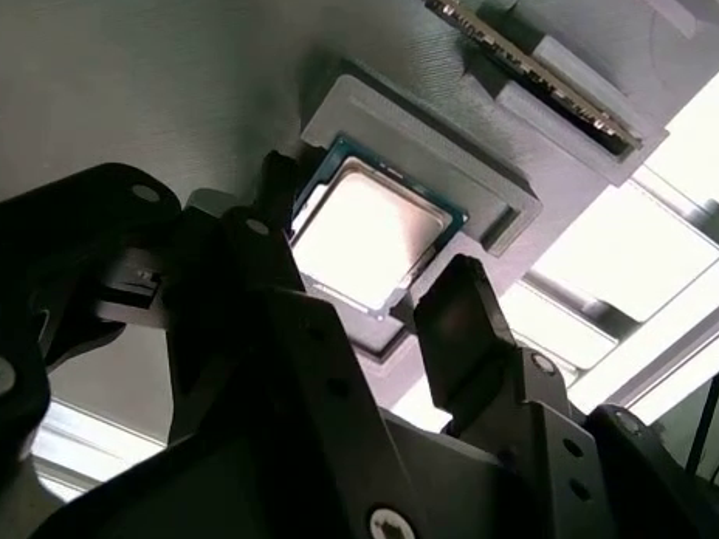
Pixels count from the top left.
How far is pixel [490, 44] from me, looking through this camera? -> 12 centimetres
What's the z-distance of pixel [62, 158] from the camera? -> 15 centimetres
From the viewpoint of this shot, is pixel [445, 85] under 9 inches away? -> Yes
